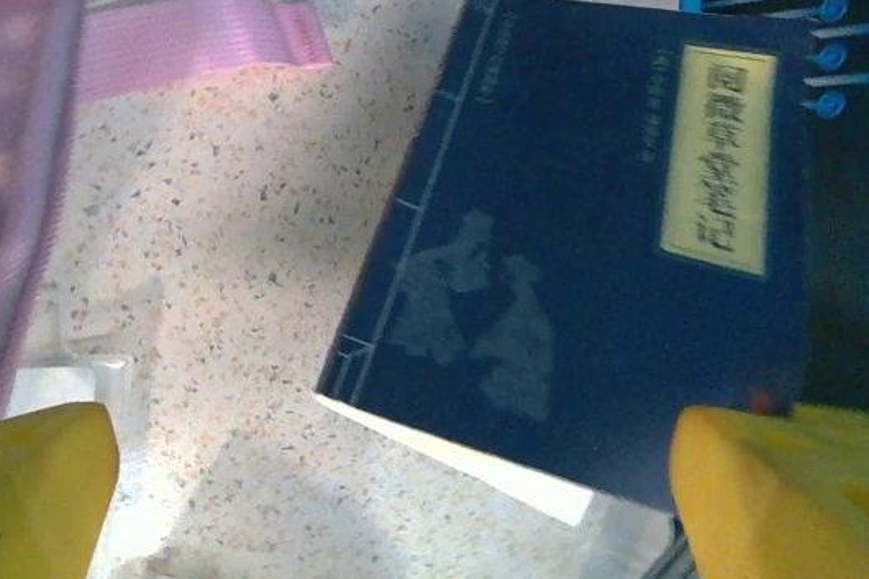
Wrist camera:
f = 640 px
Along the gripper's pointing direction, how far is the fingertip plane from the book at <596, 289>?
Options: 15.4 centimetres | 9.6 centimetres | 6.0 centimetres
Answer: 9.6 centimetres
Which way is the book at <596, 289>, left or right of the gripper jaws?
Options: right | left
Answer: right
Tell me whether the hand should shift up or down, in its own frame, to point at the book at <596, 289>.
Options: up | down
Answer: down
